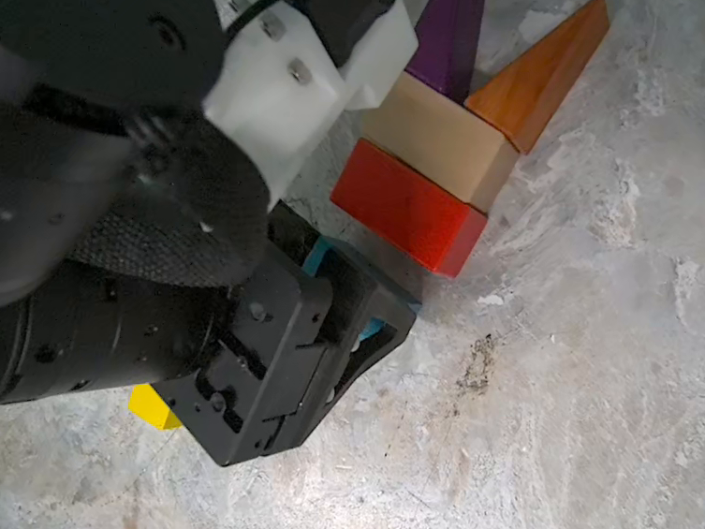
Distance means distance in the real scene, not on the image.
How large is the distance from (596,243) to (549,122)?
0.054 metres

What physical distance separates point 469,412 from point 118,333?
0.151 m

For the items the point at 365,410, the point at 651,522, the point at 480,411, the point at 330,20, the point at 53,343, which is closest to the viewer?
the point at 53,343

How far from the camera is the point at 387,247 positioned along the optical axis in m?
0.299

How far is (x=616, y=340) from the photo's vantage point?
0.818 feet

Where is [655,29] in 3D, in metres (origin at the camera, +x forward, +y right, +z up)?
(0.259, 0.126, 0.089)

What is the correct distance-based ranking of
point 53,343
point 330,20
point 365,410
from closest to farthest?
point 53,343 < point 330,20 < point 365,410

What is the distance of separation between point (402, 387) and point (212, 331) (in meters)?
0.105

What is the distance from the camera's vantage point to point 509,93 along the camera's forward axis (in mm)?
253

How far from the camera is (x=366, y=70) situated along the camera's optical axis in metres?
0.230

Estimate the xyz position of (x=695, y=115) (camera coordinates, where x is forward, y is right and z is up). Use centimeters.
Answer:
(24.8, 13.9, 5.5)

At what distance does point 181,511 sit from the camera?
0.332 meters

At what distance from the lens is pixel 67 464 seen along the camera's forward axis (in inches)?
14.46

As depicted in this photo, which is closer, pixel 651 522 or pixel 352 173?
pixel 651 522

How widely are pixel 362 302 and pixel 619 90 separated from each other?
0.139 meters

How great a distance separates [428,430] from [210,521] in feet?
0.419

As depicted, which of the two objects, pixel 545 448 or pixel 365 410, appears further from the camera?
pixel 365 410

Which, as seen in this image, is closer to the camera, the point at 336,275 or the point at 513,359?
the point at 336,275

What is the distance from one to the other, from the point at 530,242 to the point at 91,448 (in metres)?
0.262

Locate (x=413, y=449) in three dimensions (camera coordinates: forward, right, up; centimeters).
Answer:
(28.1, 2.9, -8.0)

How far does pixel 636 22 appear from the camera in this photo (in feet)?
0.862

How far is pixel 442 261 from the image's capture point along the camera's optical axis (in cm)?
26.3

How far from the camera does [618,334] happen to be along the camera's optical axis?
0.249 meters
